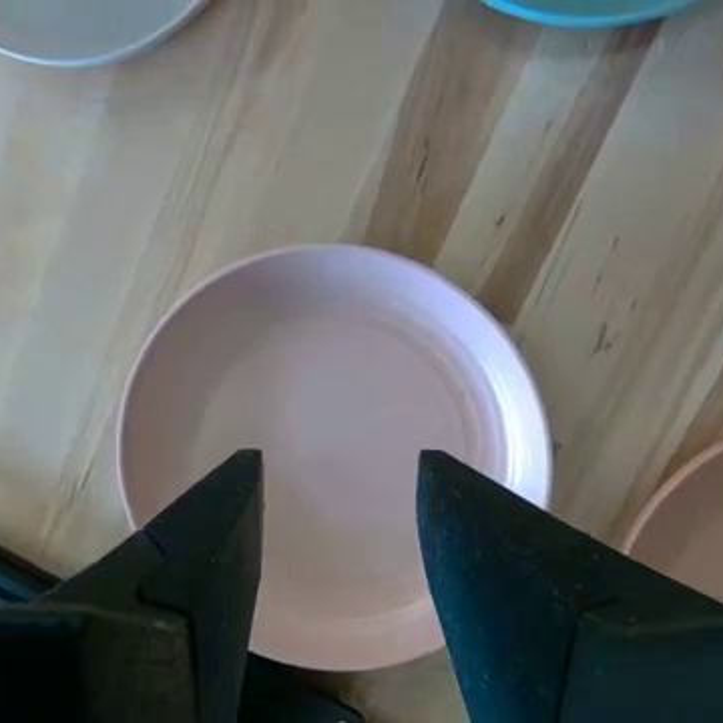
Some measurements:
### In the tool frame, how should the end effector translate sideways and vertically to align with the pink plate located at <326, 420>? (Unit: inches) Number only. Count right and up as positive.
0.3, -3.0

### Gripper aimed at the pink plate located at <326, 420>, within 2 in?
nope

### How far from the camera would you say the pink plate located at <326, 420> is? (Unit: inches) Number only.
12.5

